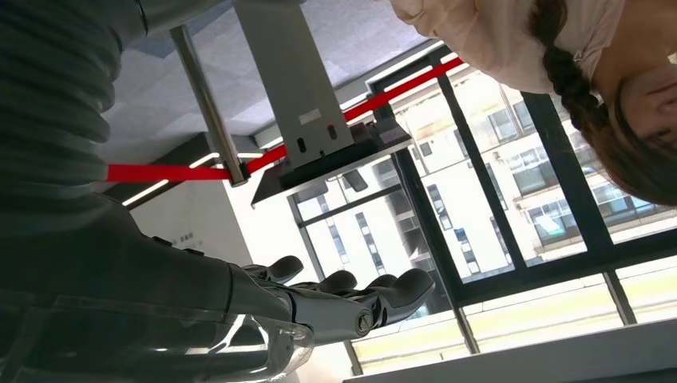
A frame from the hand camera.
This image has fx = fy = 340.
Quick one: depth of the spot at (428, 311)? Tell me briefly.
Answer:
Close to 352 cm.
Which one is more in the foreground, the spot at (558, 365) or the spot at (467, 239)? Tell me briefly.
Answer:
The spot at (558, 365).
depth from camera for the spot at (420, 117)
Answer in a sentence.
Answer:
The spot at (420, 117) sits about 340 cm away.
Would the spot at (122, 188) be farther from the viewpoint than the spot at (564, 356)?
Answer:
Yes
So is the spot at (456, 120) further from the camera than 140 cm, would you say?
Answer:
Yes
